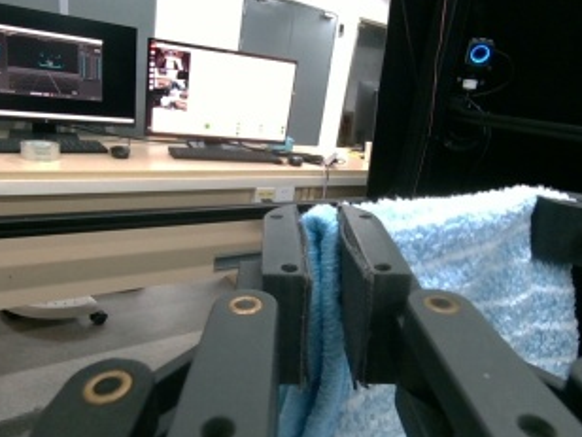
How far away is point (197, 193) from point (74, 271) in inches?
17.50

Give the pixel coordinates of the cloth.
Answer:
[477,265]

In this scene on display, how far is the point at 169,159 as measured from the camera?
1.410 metres

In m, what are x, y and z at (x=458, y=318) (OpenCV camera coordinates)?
(0.026, 0.016, 0.066)

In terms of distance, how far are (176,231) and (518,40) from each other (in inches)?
48.04

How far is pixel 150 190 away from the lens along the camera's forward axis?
1.220 m

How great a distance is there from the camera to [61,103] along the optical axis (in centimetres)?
136.6

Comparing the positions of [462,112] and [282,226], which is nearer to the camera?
[282,226]

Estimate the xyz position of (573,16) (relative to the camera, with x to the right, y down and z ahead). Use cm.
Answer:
(75.5, -54.3, 112.2)

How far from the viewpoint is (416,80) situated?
4.379ft

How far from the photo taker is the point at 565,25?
1.138 metres

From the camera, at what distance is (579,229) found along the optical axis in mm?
158

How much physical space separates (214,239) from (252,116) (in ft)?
1.847

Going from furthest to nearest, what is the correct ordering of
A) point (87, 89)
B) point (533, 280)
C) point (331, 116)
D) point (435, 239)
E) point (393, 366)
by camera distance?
point (331, 116), point (87, 89), point (533, 280), point (435, 239), point (393, 366)

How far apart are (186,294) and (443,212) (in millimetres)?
1957

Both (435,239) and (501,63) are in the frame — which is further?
(501,63)

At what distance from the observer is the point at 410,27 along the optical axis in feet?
4.086

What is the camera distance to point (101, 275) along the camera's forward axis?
1.269 metres
